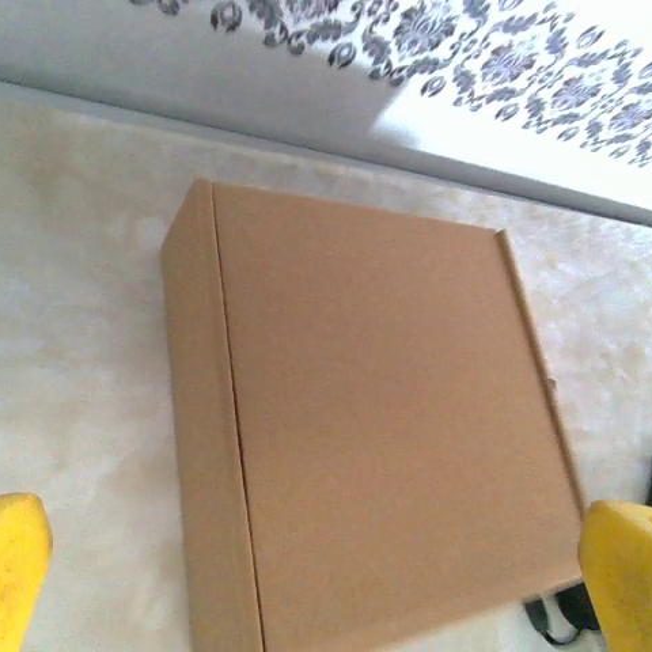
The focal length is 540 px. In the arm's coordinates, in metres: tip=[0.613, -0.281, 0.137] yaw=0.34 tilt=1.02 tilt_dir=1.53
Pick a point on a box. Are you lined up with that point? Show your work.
Box: pixel (374, 435)
Where the gripper would land if lowered straight down: (145, 555)
Error right in the image: about 0.055 m
Error up in the image: about 0.037 m
Image right, in the arm's axes = (cos(yaw), sin(yaw)) = (cos(0.34), sin(0.34)) = (0.943, 0.333)
Image up, in the arm's axes = (-sin(yaw), cos(yaw)) = (-0.333, 0.943)
Move = error right * image right + error up * image up = 0.055 * (0.943, 0.333) + 0.037 * (-0.333, 0.943) = (0.040, 0.053) m
New position = tip + move = (0.613, -0.281) + (0.040, 0.053) = (0.653, -0.228) m
Length of the move = sqrt(0.040^2 + 0.053^2) = 0.066 m
Lined up (within 0.02 m)? 0.066 >= 0.02, so no
